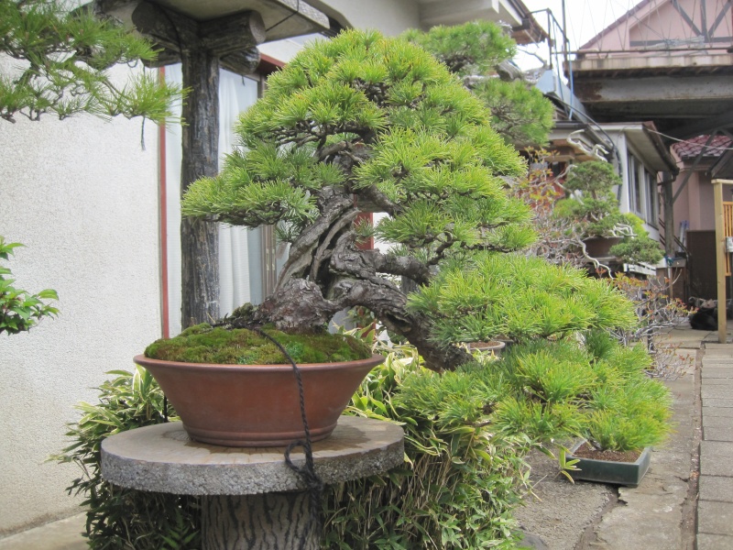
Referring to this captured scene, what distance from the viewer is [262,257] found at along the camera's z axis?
4.68 m

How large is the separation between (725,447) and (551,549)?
7.57 ft

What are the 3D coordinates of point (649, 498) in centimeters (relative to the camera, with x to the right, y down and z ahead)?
(159, 126, 381)

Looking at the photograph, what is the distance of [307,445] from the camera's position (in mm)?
1616

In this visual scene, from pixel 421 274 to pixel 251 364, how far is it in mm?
670

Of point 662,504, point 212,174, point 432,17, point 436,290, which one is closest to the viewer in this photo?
point 436,290

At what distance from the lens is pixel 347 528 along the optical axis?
2342mm

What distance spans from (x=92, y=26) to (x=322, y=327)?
1.17 meters

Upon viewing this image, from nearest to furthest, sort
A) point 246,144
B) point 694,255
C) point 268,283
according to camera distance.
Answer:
point 246,144 < point 268,283 < point 694,255

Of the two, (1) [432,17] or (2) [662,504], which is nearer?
(2) [662,504]

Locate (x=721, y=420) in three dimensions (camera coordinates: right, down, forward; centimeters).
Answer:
(286, 117, 546)

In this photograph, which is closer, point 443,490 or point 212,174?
point 443,490

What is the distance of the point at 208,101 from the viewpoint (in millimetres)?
2939

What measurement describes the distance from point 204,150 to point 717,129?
13014 millimetres

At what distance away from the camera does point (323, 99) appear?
1918mm

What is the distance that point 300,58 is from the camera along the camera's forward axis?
2.11 m

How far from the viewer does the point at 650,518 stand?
3.47 meters

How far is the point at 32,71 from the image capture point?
6.86 ft

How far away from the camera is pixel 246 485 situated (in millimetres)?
1550

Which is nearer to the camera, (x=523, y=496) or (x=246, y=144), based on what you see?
(x=246, y=144)

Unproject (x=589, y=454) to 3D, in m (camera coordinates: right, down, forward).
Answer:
(1.40, 1.12, 4.24)

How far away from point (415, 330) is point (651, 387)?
0.67 metres

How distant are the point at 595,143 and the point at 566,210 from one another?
311 centimetres
